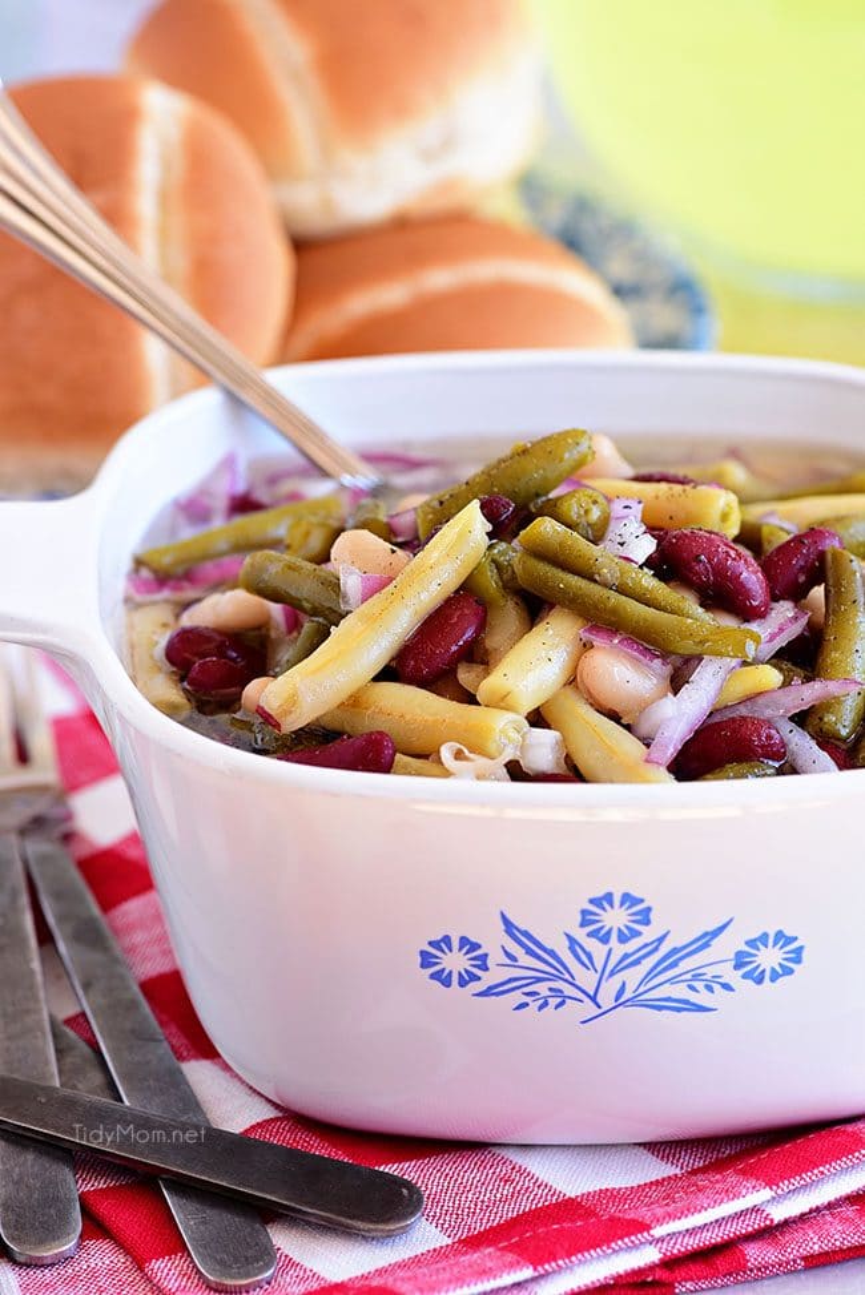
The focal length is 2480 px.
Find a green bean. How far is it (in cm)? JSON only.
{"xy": [634, 613], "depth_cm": 40.1}
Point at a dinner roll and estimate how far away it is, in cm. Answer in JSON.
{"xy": [446, 294], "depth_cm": 71.0}
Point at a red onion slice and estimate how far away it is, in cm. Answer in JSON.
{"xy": [789, 700], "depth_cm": 40.2}
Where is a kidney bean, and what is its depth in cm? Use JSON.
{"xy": [716, 569], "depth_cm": 41.0}
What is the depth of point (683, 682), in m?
0.40
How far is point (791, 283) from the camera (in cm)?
83.6
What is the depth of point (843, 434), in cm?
53.2
